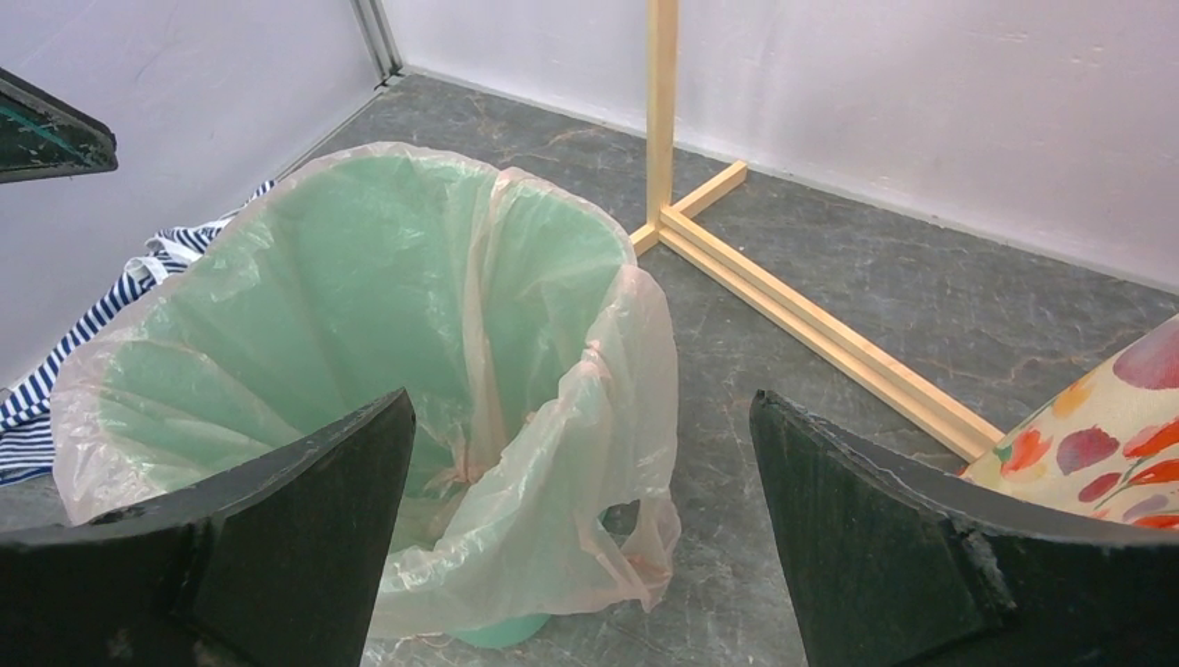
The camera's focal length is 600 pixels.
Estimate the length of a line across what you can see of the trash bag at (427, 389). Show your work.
Real span: about 28.3 cm
Endpoints: (51, 396), (675, 385)
Span in pixels = sqrt((675 - 51)^2 + (396 - 385)^2) = 624 px
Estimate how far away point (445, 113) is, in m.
0.812
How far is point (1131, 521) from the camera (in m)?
0.250
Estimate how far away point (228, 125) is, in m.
0.757
